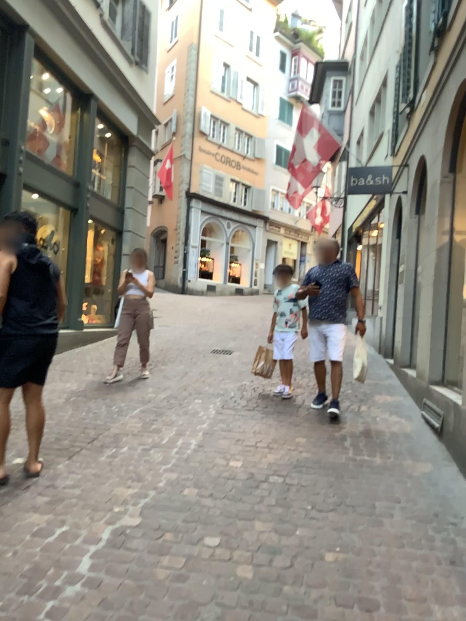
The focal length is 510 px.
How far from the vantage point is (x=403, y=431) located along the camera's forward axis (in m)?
4.24

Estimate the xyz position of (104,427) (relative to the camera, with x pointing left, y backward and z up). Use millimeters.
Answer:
(1008, -4059, -973)

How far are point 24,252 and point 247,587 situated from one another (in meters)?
2.23

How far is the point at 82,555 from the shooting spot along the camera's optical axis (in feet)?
7.57

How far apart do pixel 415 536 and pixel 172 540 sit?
4.00ft

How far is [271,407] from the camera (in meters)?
4.83

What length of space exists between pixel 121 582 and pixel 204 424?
212 centimetres

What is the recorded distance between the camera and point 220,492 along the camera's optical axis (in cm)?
302

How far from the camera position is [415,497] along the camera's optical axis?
3.05 m

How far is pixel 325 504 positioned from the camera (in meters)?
2.91

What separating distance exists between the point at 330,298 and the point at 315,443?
5.01 ft

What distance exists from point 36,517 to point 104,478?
55 cm

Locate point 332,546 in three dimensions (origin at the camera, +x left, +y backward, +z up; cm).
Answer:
(-48, -246, -116)

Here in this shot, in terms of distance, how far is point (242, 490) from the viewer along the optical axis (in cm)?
306

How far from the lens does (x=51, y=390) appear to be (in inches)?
196

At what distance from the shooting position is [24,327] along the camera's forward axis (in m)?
3.08

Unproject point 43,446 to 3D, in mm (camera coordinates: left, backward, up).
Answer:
(1329, -3627, -1007)
